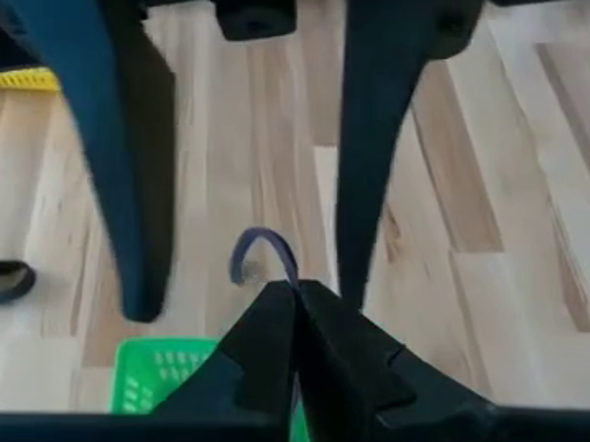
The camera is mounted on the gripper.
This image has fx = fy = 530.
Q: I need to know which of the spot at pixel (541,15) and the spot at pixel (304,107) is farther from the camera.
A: The spot at pixel (541,15) is the farther one.
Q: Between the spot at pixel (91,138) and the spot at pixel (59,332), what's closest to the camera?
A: The spot at pixel (91,138) is nearer.
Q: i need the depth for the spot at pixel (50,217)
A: Its depth is about 0.392 metres.
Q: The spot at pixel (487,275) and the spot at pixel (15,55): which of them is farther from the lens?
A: The spot at pixel (487,275) is deeper.
